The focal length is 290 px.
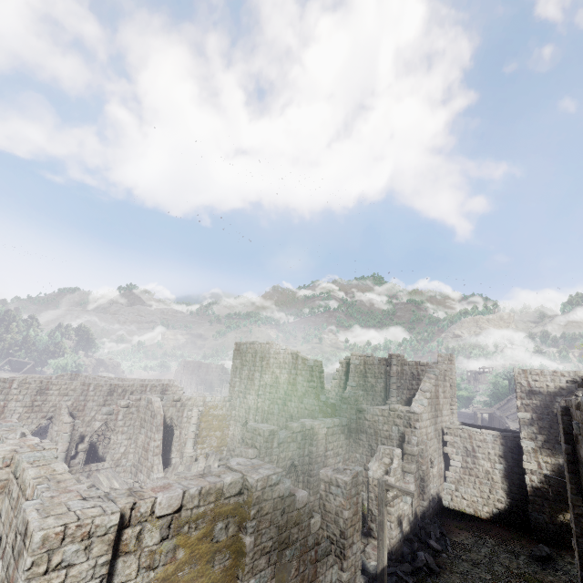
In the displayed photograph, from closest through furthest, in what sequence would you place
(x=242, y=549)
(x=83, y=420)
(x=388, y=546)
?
(x=242, y=549)
(x=388, y=546)
(x=83, y=420)

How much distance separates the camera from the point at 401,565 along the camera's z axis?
14.0 meters

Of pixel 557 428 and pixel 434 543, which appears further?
pixel 557 428

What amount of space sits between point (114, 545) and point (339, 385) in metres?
30.9

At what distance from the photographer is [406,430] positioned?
64.6ft

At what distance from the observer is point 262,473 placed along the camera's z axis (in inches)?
334

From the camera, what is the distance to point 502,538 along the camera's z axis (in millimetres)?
17391

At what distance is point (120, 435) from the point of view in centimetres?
2294

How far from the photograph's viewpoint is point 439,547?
15938mm

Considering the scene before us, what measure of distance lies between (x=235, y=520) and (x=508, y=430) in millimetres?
25030

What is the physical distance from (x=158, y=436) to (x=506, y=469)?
25.4m

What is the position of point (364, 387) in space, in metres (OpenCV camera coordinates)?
(8.18, 10.73, 32.53)

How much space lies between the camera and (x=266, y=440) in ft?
49.9

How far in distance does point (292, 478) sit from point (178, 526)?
12.4 m

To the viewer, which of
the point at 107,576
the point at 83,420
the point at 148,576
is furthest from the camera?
the point at 83,420

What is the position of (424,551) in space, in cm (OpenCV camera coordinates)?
(705, 1375, 1541)

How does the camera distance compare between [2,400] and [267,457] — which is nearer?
[267,457]

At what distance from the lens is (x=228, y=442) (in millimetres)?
30359

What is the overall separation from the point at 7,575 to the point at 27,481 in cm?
219

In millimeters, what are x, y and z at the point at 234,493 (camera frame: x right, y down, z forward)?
(-1529, 5419, 7828)

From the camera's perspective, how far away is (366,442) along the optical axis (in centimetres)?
2166

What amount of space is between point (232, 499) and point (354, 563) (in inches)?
292

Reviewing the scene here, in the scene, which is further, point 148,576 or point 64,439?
point 64,439
